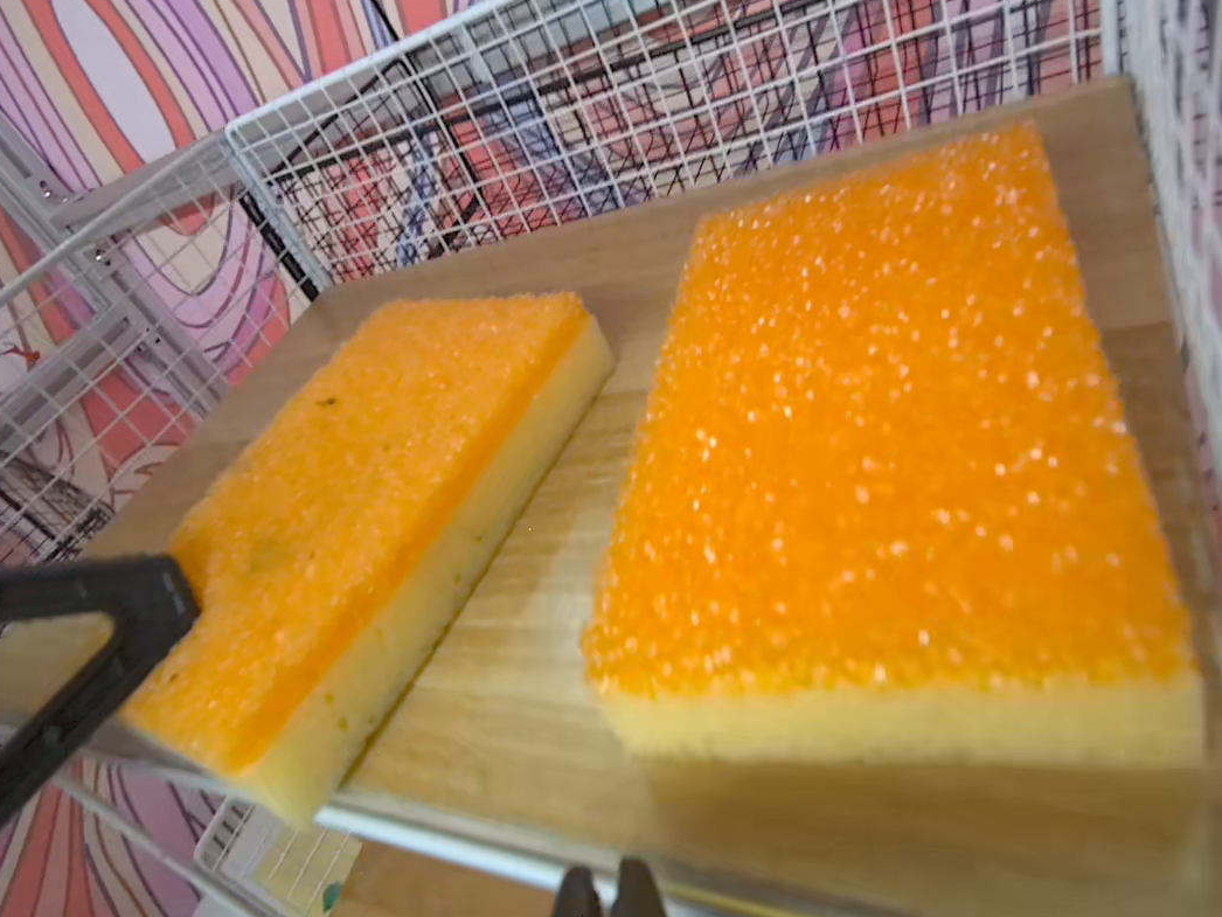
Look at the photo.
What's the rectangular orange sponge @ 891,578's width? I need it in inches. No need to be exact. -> 3
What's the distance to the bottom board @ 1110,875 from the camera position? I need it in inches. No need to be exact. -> 3
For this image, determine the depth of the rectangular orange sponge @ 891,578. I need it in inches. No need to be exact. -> 4
